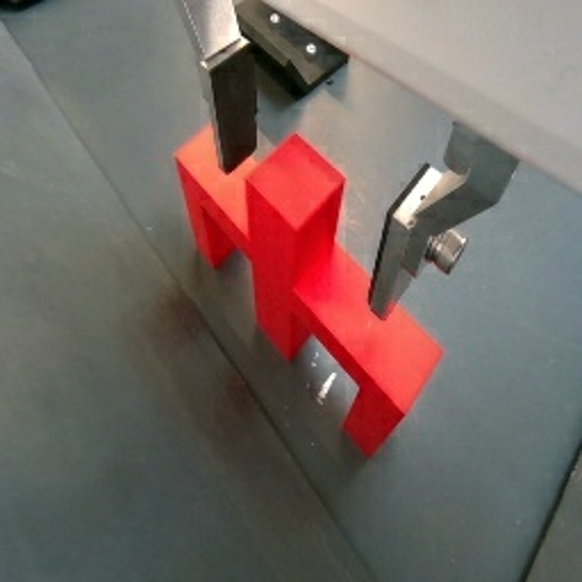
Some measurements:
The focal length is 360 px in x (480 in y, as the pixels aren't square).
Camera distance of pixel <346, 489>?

0.195 metres.

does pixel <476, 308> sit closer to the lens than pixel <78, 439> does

No.

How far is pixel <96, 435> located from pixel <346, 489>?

0.129 metres.

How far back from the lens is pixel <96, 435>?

0.136 metres.

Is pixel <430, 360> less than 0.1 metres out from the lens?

No.

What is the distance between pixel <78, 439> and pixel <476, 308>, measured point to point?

0.236 metres.

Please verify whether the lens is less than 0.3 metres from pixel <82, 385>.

Yes.

